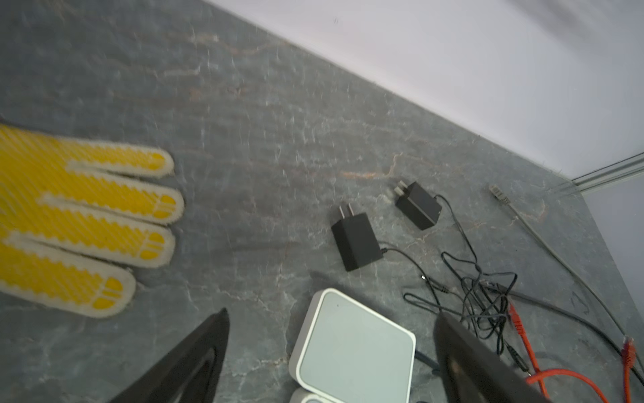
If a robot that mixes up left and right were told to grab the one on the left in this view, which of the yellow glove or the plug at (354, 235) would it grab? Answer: The plug
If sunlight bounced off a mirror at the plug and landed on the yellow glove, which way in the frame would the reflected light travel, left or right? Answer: Left
